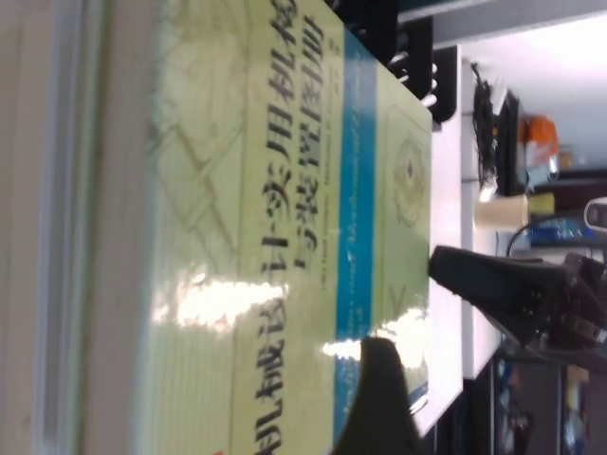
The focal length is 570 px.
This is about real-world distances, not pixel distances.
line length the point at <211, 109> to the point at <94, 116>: 0.026 meters
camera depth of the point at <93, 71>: 0.126 meters
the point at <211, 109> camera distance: 0.136 meters
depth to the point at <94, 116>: 0.125 meters
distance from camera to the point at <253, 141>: 0.153 meters
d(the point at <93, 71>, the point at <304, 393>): 0.110 meters
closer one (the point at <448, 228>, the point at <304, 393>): The point at <304, 393>
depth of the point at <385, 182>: 0.254 meters
